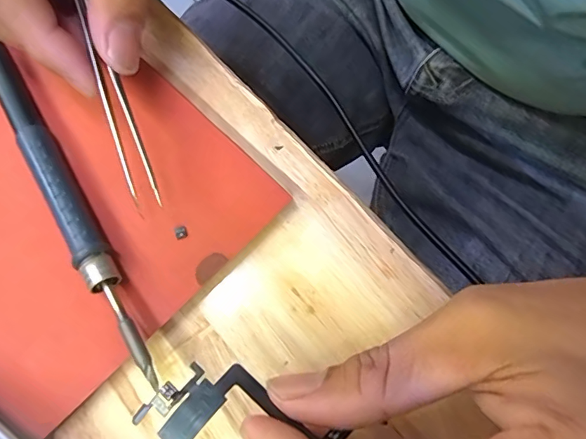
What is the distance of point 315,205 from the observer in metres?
0.184

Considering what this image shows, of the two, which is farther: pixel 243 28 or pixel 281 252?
pixel 243 28

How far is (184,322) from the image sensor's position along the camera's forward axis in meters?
0.172

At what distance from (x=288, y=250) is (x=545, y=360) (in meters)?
0.092

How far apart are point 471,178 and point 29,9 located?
0.324 metres

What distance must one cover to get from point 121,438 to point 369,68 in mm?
336

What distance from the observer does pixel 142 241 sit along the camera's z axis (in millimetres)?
173

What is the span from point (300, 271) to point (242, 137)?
0.203 feet

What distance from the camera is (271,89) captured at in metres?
0.366

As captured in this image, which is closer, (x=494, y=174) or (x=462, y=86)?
(x=462, y=86)

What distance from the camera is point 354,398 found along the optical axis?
12.7 centimetres

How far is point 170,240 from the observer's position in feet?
0.569

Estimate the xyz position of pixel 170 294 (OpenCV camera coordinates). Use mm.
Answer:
(-44, 27, 166)

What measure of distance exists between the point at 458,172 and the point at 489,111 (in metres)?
0.060

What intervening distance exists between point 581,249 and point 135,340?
31.8cm

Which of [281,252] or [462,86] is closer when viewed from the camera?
[281,252]

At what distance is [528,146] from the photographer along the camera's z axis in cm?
34.3

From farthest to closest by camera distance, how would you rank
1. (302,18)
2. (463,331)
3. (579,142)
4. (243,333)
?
(302,18)
(579,142)
(243,333)
(463,331)

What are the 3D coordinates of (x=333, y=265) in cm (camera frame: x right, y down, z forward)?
(1.5, 1.7, 17.6)

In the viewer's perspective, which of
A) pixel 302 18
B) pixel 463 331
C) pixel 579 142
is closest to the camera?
pixel 463 331

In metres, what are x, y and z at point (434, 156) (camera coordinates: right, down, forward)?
(0.116, -0.052, 0.395)

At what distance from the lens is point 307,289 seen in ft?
0.570

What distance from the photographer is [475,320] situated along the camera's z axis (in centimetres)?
12.6
